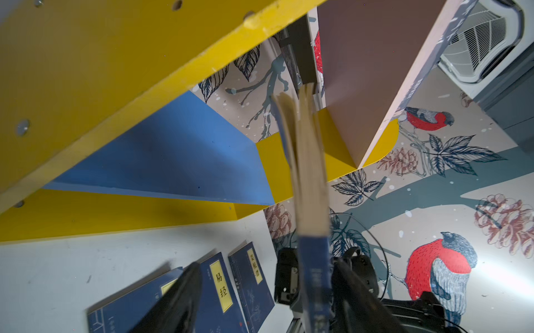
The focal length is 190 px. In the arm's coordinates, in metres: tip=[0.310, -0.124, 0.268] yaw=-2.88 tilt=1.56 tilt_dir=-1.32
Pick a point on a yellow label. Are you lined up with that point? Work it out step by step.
Yellow label: at (219, 281)
Spot straight below the gripper: (264, 270)
Offset right in the image ≈ 0.231 m (measured in the arm's xy plane; from this camera angle, the point appears left of the landing spot)
Offset up in the image ≈ 0.194 m (measured in the arm's xy plane; from this camera angle, the point appears below the landing spot)
Image right, in the arm's axes = (cos(yaw), sin(yaw)) = (cos(-2.88), sin(-2.88)) = (-0.966, -0.259)
Image up, in the arm's axes = (-sin(yaw), cos(yaw)) = (0.259, -0.966)
Move = offset right × image right + offset up × image up = 0.231 × (-0.966, -0.259) + 0.194 × (0.259, -0.966) = (-0.173, -0.247) m
Target = tip + move = (0.310, -0.124) + (-0.173, -0.247) = (0.137, -0.371) m
Length of the move = √((-0.173)² + (-0.247)²) = 0.302 m
Lined up (within 0.02 m)? 0.302 ≥ 0.02, so no
